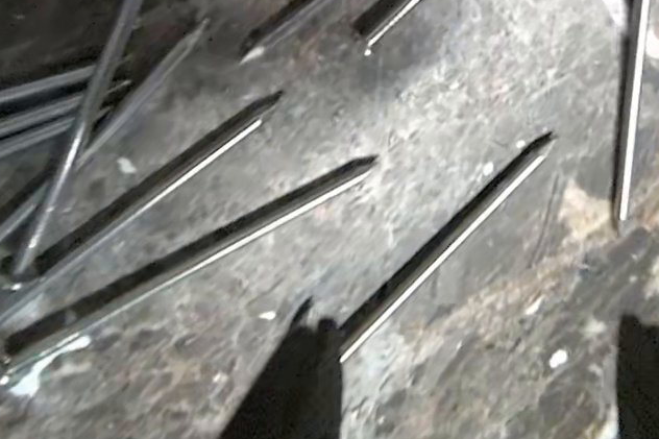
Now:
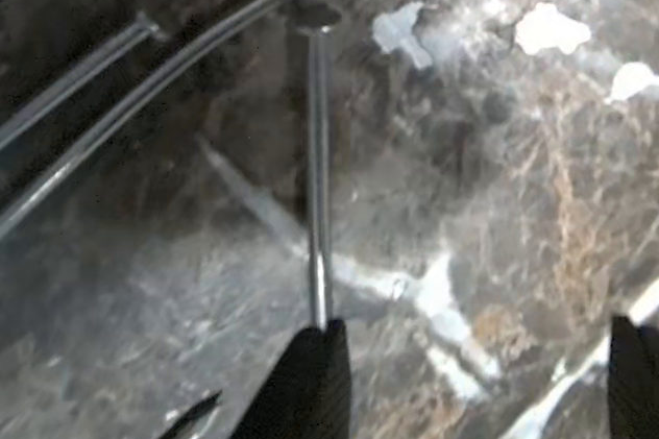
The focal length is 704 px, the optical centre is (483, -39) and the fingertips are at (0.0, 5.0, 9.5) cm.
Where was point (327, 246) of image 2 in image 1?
[643, 20]
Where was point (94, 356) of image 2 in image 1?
[479, 85]
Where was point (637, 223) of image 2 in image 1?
out of view
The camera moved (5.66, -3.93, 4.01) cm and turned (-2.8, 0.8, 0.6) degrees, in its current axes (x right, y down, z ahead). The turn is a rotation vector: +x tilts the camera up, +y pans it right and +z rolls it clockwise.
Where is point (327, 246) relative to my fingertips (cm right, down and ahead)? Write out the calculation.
In image 1: (643, 20)
Lens distortion: small
Corrected for the turn = (643, 20) rotated by (2.8, -0.8, -0.6) degrees = (633, -16)
Disparity in x = 633 - 327 = 306 px
Pixels from centre = 633 - 483 = 150 px
Depth = (focal length * move right - pixels from centre * move ahead) / disparity = (704 * 5.66 - 150 * 4.01) / 306 = (3984.64 - 601.5) / 306 = 3383.14 / 306 = 11.1 cm
Right of the camera ~ -2.4 cm
Down from the camera ~ 4.2 cm
From the fingertips = (right, down, depth) - fingertips = (-2.4, 4.2, 11.1) - (0.0, 5.0, 9.5) = (-2.4, -0.8, 1.6) cm
If I closed now, would that point be between the fingertips? no
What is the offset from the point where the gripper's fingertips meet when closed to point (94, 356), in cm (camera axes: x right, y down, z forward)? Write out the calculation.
In image 1: (479, 85)
Lens distortion: small
Corrected for the turn = (479, 85) rotated by (2.8, -0.8, -0.6) degrees = (470, 50)
Disparity in x = 470 - 94 = 376 px
Pixels from centre = 470 - 483 = -13 px
Depth = (focal length * move right - pixels from centre * move ahead) / disparity = (704 * 5.66 - (-13) * 4.01) / 376 = (3984.64 - (-52.13)) / 376 = 4036.77 / 376 = 10.7 cm
Right of the camera ~ -5.9 cm
Down from the camera ~ 5.6 cm
From the fingertips = (right, down, depth) - fingertips = (-5.9, 5.6, 10.7) - (0.0, 5.0, 9.5) = (-5.9, 0.6, 1.2) cm
If I closed now, would that point be between the fingertips? no
